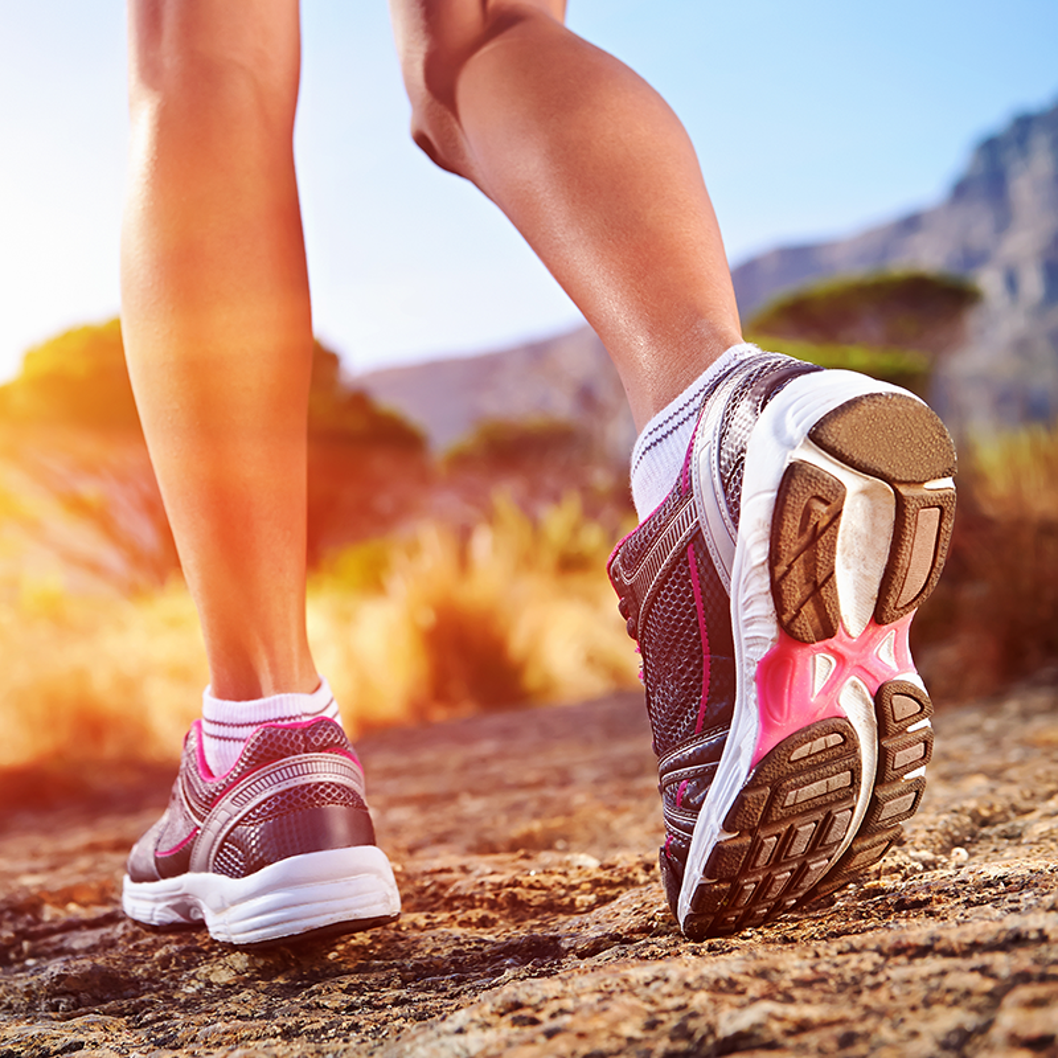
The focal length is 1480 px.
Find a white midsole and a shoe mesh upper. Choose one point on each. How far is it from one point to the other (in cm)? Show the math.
White midsole: pixel (757, 593), depth ≈ 59.8 cm
Shoe mesh upper: pixel (683, 619), depth ≈ 64.5 cm
Offset across the image ≈ 2.8 cm
Depth offset = 64.5 − 59.8 = 4.7 cm
Total distance = √(offset across the image² + depth offset²) = √(2.8² + 4.7²) = 5.5 cm
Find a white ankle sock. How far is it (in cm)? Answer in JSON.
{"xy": [673, 435], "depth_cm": 65.5}
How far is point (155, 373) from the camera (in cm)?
72.8
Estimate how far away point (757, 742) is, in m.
0.60
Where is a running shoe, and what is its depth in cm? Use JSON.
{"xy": [787, 635], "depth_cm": 59.7}
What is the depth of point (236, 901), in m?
0.73
